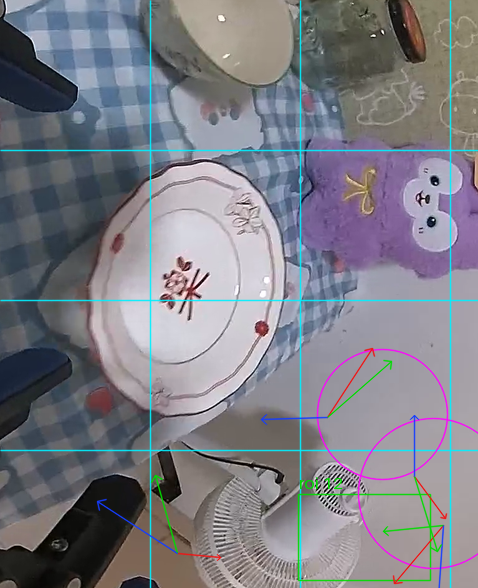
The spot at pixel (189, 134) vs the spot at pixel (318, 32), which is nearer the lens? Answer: the spot at pixel (189, 134)
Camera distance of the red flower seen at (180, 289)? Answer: 27.8 centimetres
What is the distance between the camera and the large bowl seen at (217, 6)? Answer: 23.3 centimetres
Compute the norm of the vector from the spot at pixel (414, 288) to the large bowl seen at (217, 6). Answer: 39.3 centimetres
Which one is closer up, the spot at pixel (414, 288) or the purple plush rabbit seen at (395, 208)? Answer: the purple plush rabbit seen at (395, 208)
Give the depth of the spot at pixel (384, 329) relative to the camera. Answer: 51.2 centimetres
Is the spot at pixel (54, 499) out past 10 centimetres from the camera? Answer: yes
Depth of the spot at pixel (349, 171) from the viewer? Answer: 34.6 centimetres
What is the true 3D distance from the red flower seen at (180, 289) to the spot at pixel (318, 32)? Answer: 28.8 centimetres
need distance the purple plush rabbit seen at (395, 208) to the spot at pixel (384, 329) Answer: 22.8 centimetres
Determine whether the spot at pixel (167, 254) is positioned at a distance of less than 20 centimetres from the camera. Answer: no
